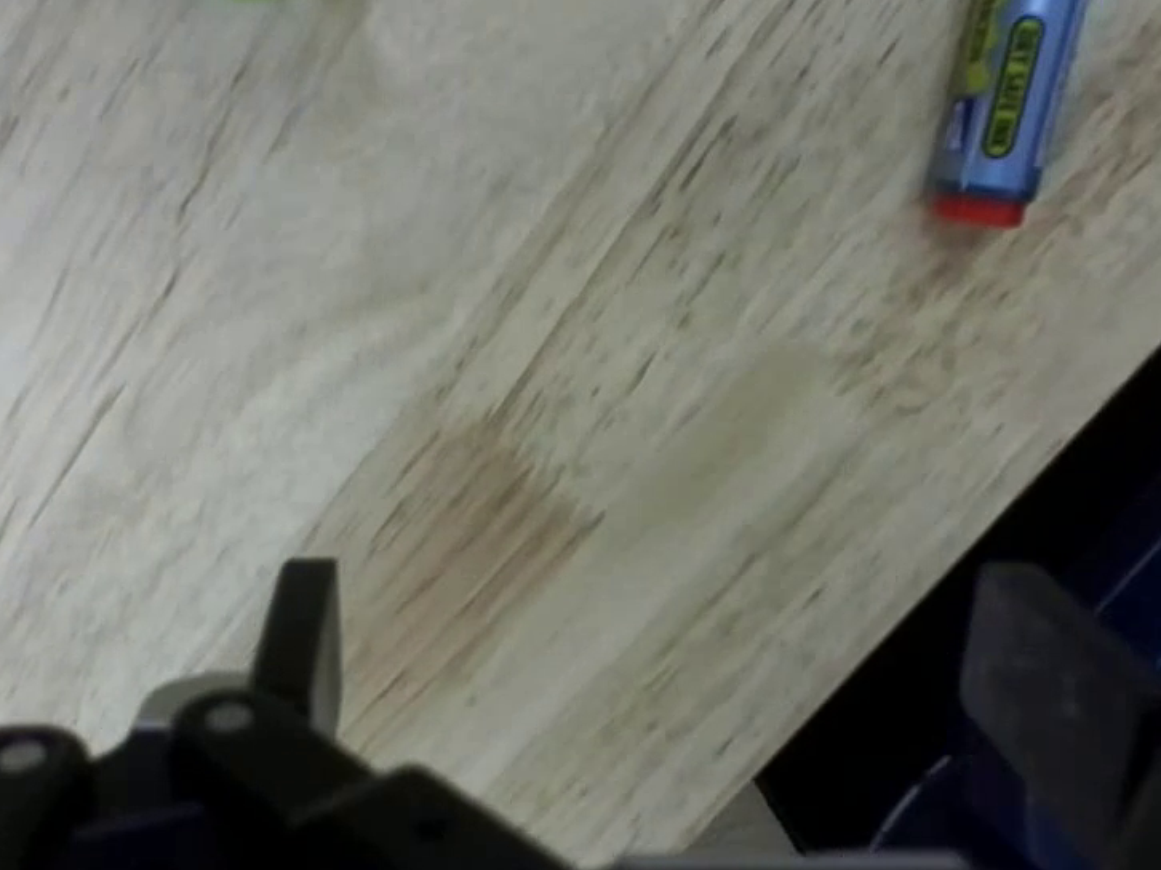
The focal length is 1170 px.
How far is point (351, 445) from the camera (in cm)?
25.7
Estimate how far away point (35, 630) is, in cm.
27.1
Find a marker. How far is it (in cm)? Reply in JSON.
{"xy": [1019, 45], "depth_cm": 21.3}
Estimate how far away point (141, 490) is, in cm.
26.0
